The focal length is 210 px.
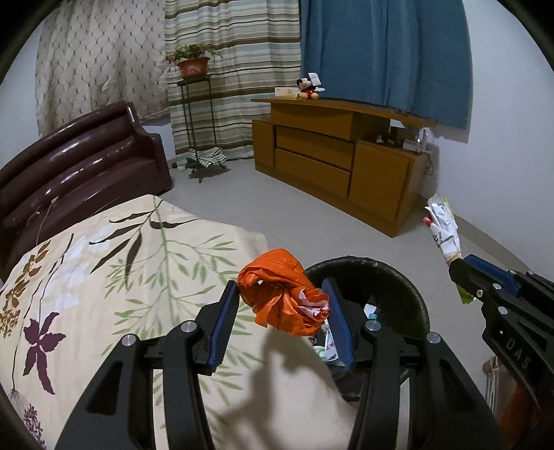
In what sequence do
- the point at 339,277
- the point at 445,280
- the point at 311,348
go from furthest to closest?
the point at 445,280 > the point at 339,277 > the point at 311,348

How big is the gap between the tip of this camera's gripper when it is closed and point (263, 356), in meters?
0.06

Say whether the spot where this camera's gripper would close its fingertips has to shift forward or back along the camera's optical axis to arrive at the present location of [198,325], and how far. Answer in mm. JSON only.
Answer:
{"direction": "back", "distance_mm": 58}

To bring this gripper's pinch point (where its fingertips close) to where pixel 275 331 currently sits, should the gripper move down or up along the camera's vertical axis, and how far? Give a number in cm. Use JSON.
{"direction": "down", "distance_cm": 4.6}

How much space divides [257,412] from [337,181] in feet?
4.25

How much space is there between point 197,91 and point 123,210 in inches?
70.79

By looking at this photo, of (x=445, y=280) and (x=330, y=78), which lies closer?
(x=445, y=280)

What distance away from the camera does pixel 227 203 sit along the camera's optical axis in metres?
1.49

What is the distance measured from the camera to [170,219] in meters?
0.33

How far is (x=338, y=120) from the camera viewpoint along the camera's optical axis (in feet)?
3.33

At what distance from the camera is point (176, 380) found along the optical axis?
0.05 metres

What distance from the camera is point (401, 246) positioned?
42.41 inches

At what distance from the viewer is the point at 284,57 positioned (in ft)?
4.95

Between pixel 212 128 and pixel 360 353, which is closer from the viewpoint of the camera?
pixel 360 353

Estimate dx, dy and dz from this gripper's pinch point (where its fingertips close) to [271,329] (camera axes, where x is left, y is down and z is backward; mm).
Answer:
(7, 45, -32)

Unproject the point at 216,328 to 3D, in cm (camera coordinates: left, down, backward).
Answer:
(2.5, 3.8, -7.6)

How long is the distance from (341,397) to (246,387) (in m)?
0.08

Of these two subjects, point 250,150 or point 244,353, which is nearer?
point 244,353

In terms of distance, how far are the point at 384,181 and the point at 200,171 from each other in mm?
1733

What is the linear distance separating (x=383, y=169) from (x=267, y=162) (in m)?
1.01

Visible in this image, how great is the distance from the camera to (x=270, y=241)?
1.16 m

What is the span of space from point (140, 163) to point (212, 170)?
29.77 inches

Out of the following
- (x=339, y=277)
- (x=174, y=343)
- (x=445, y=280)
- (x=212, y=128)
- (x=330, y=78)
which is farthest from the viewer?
(x=212, y=128)

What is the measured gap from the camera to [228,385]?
0.408 ft

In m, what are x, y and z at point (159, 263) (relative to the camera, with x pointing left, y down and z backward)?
(0.146, 0.037, -0.226)

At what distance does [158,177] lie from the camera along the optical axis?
1.55 meters

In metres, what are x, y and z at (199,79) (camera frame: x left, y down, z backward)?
(0.700, -1.336, -1.389)
